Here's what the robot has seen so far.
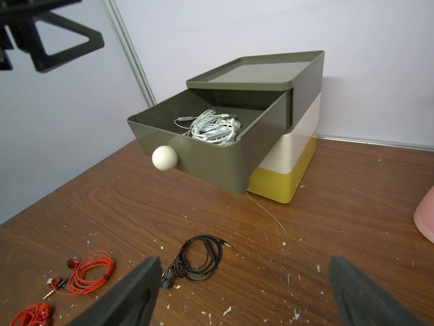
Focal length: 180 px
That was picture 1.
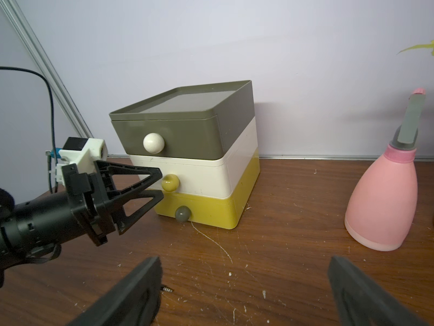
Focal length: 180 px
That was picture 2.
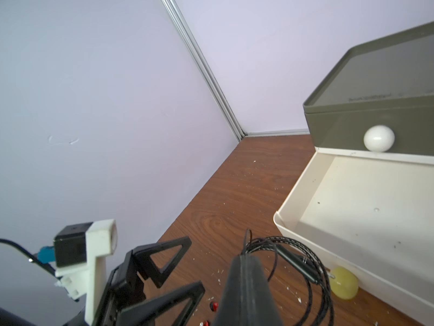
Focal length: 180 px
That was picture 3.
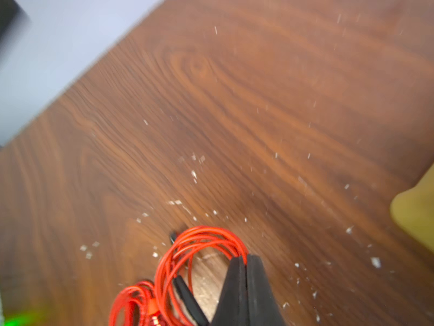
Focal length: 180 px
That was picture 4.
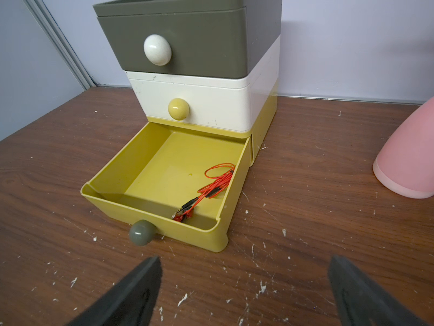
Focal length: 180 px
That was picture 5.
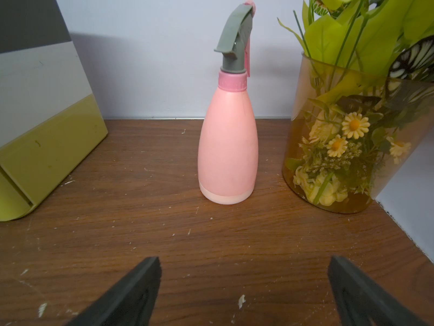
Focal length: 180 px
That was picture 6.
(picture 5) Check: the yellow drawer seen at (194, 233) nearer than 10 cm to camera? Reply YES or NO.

NO.

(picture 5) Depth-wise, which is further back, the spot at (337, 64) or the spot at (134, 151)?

The spot at (337, 64).

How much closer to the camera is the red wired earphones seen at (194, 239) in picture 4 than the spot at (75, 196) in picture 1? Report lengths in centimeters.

42.6 cm.

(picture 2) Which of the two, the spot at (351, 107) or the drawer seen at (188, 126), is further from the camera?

The spot at (351, 107).

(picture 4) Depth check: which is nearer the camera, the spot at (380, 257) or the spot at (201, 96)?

The spot at (380, 257).

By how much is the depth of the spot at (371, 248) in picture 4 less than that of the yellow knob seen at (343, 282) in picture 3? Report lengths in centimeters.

5.2 cm.

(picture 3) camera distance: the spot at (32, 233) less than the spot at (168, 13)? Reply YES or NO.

YES.

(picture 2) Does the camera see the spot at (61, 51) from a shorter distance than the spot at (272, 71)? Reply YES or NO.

NO.

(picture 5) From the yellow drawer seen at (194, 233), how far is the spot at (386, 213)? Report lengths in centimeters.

25.8 cm.

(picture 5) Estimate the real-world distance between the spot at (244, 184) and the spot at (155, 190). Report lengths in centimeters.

15.1 cm.

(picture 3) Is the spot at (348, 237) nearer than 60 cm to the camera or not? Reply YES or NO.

YES.

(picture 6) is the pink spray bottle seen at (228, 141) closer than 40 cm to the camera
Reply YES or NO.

YES.

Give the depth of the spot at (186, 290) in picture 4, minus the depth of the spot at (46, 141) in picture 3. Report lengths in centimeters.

-35.2 cm.

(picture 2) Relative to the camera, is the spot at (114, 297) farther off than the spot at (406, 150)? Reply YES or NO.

NO.

